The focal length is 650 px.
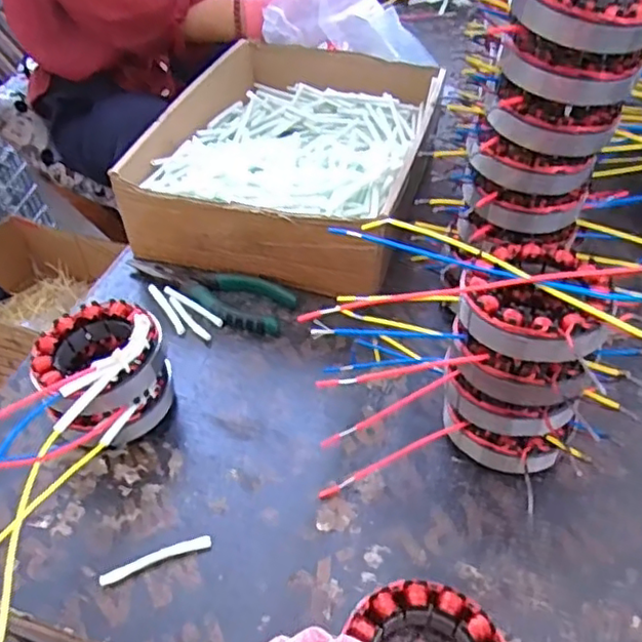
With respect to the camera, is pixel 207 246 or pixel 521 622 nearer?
pixel 521 622

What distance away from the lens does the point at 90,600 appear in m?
0.38

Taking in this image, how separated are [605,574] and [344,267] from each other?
27.9 cm

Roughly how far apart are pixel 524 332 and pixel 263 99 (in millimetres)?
487

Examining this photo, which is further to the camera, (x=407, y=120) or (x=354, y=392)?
(x=407, y=120)

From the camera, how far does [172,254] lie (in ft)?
1.92

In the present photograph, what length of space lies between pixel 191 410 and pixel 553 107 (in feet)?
1.06

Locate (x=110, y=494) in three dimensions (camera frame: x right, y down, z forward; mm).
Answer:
(-138, 114, 427)

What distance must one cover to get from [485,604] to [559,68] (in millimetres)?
323

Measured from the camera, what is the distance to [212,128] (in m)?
0.68

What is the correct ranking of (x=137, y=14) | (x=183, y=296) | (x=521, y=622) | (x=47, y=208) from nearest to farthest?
(x=521, y=622), (x=183, y=296), (x=137, y=14), (x=47, y=208)

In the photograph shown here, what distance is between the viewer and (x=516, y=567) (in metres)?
0.39

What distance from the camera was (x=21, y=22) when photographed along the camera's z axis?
95.9cm

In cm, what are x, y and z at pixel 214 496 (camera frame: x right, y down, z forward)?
(-6.9, 11.5, 42.7)

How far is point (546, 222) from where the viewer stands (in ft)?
1.53

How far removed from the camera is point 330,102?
2.431 feet

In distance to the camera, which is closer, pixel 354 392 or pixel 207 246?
pixel 354 392

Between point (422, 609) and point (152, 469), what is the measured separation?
200 millimetres

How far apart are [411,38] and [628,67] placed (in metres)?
0.35

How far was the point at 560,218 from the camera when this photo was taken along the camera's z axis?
46.5cm

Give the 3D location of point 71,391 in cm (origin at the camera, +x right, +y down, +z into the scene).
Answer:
(-15.0, 4.2, 39.2)

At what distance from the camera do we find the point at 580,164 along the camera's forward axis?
17.21 inches

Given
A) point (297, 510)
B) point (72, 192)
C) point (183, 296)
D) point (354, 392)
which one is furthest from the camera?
point (72, 192)
